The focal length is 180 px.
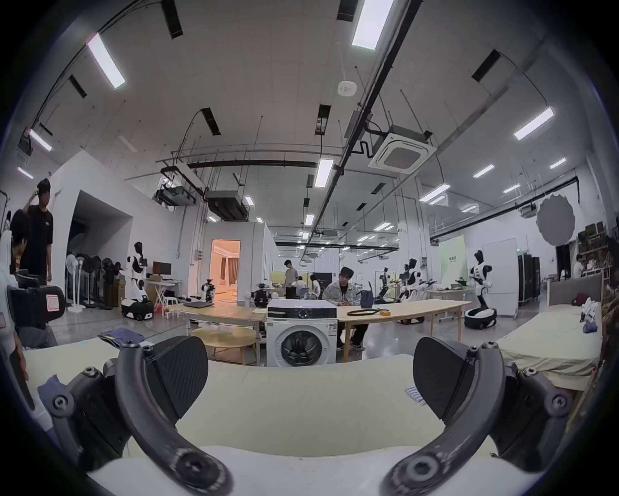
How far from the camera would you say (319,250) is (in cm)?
900.9

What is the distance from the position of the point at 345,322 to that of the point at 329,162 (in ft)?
10.644

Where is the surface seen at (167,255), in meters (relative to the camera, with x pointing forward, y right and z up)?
(4.891, -4.697, -0.256)

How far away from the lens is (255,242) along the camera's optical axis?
21.421 ft

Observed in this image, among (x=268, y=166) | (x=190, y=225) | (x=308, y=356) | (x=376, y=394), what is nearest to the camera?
(x=376, y=394)

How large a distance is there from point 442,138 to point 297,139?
4763 mm

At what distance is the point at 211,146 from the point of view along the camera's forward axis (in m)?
5.036

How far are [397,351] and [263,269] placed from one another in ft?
17.851

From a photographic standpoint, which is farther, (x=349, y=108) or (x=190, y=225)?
(x=190, y=225)

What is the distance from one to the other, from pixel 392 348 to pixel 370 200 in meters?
8.185

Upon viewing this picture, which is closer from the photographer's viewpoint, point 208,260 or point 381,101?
point 381,101

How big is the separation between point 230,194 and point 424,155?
16.873 feet

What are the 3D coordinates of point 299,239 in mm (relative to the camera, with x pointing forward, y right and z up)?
(9637, -550, 459)

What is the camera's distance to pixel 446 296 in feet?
12.277

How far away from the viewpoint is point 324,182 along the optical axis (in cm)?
442.1

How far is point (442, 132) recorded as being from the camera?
12.850 feet

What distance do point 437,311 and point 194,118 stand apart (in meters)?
6.871

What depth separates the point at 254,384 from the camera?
678mm

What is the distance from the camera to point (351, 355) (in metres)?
2.272

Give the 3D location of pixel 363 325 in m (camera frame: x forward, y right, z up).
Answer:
(2.371, 0.758, -1.096)

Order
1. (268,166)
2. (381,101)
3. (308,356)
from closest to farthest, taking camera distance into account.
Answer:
(308,356), (381,101), (268,166)

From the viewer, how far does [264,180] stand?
302.10 inches

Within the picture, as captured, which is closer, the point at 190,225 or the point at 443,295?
the point at 443,295
